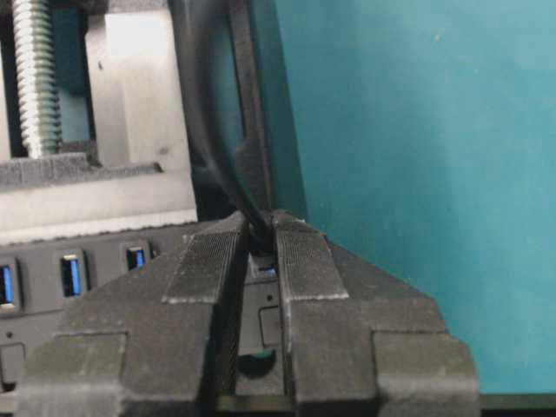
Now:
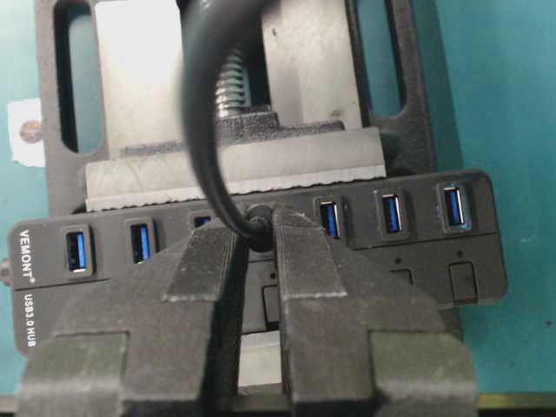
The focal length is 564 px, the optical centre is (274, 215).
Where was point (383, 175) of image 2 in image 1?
[194, 219]
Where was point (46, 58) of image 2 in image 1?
out of view
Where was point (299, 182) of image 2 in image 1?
[107, 227]
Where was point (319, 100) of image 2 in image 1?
[146, 136]
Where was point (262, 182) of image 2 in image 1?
[68, 227]
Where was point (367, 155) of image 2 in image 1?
[178, 198]
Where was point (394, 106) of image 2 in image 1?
[237, 139]
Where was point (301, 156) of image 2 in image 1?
[109, 200]
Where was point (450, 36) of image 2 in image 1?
[293, 69]
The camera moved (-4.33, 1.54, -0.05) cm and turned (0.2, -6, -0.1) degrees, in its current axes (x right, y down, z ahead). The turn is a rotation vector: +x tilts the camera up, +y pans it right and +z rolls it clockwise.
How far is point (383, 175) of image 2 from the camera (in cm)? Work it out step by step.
Same point in image 1: (194, 219)
Lens distortion: small
Corrected for the turn = (194, 219) rotated by (-0.2, 6, 0.1) degrees = (254, 221)
Disparity in x = 254 − 383 = -129 px
Pixels from centre = 254 − 274 = -20 px
Depth = (focal length × move right − pixels from centre × move ahead) / disparity = (564 × (-4.33) − (-20) × (-0.05)) / (-129) = (-2442.12 − 1) / (-129) = -2443.12 / (-129) = 18.9 cm
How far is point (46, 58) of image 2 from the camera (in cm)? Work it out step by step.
Same point in image 1: out of view, so can't triangulate
Depth by eye ≈ 24.1 cm
